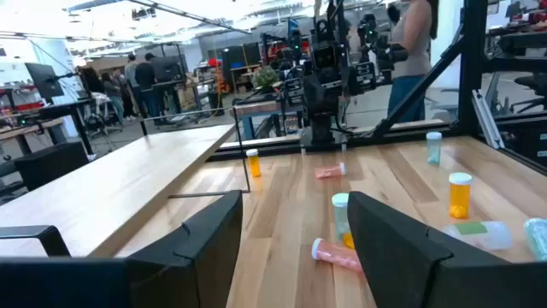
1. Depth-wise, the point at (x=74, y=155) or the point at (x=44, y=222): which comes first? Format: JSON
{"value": "point at (x=44, y=222)"}
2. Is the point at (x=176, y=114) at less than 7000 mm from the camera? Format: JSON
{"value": true}
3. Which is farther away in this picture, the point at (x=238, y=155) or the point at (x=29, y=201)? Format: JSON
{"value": "point at (x=238, y=155)"}
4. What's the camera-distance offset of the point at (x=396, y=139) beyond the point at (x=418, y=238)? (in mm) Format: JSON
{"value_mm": 657}
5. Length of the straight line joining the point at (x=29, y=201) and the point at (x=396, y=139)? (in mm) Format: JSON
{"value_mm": 733}
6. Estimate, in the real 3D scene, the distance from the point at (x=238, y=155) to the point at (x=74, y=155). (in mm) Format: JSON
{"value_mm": 3001}
